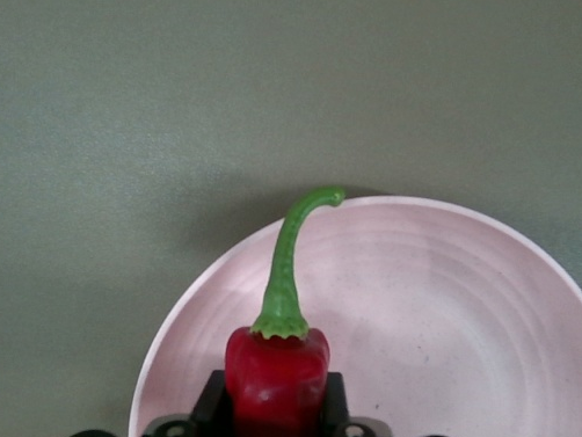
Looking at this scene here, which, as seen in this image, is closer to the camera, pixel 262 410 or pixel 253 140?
pixel 262 410

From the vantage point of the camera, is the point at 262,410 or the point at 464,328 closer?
the point at 262,410

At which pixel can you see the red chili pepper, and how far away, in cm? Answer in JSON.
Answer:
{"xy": [276, 391], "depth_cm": 12.8}

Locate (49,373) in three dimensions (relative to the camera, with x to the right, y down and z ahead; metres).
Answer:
(-0.106, 0.068, 0.194)

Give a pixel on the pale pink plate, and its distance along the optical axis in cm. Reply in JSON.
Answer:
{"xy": [474, 334], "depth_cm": 19.0}

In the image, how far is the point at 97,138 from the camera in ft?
0.63

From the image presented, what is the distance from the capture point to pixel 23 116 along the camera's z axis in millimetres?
191

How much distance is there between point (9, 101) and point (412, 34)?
0.17 meters

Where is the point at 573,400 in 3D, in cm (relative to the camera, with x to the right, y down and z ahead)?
(12.1, 7.8, 18.4)

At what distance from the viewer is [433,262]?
0.613 ft

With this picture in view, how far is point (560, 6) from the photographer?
197 mm

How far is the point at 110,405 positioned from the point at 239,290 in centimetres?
8.1

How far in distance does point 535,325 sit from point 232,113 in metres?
0.16

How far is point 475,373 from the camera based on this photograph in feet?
0.63

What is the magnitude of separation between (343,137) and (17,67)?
13.8 cm

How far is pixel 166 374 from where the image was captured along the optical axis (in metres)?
0.17

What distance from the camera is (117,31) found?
192 millimetres

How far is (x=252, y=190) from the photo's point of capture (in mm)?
194
